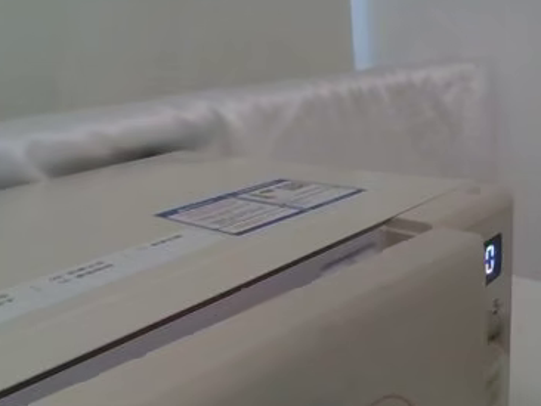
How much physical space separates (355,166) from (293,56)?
0.208 metres

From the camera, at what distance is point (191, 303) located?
18.8 cm

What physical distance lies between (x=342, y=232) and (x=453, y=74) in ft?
2.074

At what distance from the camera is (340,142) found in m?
0.662

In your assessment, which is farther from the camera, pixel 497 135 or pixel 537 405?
pixel 497 135

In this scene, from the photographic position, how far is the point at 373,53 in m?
0.931

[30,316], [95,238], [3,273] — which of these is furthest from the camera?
[95,238]

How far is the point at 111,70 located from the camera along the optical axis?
606 mm

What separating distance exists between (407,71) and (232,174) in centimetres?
44.0

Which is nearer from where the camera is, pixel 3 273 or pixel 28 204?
pixel 3 273

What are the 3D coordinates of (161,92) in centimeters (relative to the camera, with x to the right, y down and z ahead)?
(-11.9, -12.2, 65.4)

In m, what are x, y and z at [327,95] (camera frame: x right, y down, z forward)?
(0.062, -0.117, 0.641)

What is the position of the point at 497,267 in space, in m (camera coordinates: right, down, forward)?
(0.117, 0.034, 0.296)

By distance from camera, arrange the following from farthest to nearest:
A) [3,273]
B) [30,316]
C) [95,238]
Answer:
[95,238], [3,273], [30,316]

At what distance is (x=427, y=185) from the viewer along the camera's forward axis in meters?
0.309

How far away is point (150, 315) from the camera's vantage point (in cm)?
18.4

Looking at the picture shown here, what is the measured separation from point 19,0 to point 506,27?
63.0 centimetres

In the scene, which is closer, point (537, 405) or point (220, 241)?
point (220, 241)

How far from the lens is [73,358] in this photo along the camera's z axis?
0.550 ft

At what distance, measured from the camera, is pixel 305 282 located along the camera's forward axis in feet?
0.733

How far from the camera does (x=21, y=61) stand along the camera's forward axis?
537 mm

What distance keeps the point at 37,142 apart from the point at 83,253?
207 mm

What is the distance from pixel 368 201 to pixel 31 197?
0.712 ft
